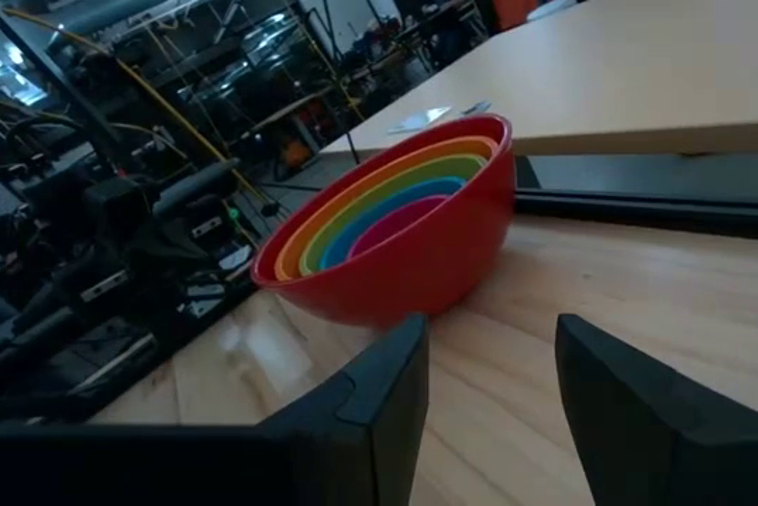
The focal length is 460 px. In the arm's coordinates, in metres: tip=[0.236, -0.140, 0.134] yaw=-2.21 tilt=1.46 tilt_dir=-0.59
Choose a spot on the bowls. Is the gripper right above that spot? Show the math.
Bowls: at (403, 240)
Going straight down, the gripper lands: below the picture
Error right in the picture ≈ -0.064 m
Error up in the picture ≈ 0.187 m
Picture right, in the arm's axes = (cos(yaw), sin(yaw)) = (cos(-2.21), sin(-2.21)) = (-0.597, -0.803)
Picture up, in the arm's axes = (-sin(yaw), cos(yaw)) = (0.803, -0.597)
Move = error right * picture right + error up * picture up = -0.064 * (-0.597, -0.803) + 0.187 * (0.803, -0.597) = (0.188, -0.060) m
Target = tip + move = (0.236, -0.140) + (0.188, -0.060) = (0.424, -0.200) m
Length of the move = sqrt(0.188^2 + (-0.060)^2) = 0.197 m
Lined up (within 0.02 m)? 0.197 >= 0.02, so no
